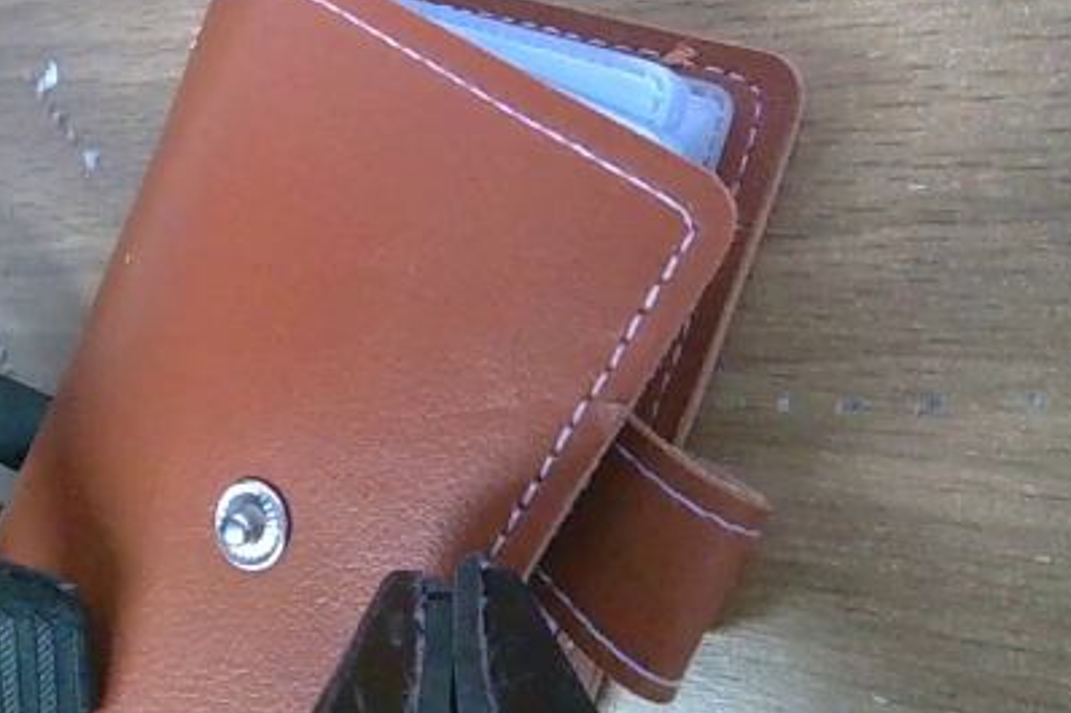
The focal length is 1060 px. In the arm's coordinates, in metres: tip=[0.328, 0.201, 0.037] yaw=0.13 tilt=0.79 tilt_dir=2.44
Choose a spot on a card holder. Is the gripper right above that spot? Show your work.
Card holder: at (364, 318)
Spot straight below the gripper: (586, 580)
Error right in the image ≈ -0.010 m
Error up in the image ≈ 0.029 m
Image right, in the arm's axes = (cos(yaw), sin(yaw)) = (cos(0.13), sin(0.13)) = (0.992, 0.130)
Image up, in the arm's axes = (-sin(yaw), cos(yaw)) = (-0.130, 0.992)
Move = error right × image right + error up × image up = -0.010 × (0.992, 0.130) + 0.029 × (-0.130, 0.992) = (-0.014, 0.027) m
Goal = tip + move = (0.328, 0.201) + (-0.014, 0.027) = (0.314, 0.228) m
Distance to move = √((-0.014)² + 0.027²) = 0.030 m
Lined up (within 0.02 m)? 0.030 ≥ 0.02, so no
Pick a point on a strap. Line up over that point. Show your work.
Strap: at (660, 560)
Spot straight below the gripper: (586, 580)
Error right in the image ≈ 0.015 m
Error up in the image ≈ 0.006 m
Image right, in the arm's axes = (cos(yaw), sin(yaw)) = (cos(0.13), sin(0.13)) = (0.992, 0.130)
Image up, in the arm's axes = (-sin(yaw), cos(yaw)) = (-0.130, 0.992)
Move = error right × image right + error up × image up = 0.015 × (0.992, 0.130) + 0.006 × (-0.130, 0.992) = (0.014, 0.008) m
Goal = tip + move = (0.328, 0.201) + (0.014, 0.008) = (0.342, 0.209) m
Distance to move = √(0.014² + 0.008²) = 0.016 m
Lined up already (within 0.02 m)? 0.016 < 0.02, so yes
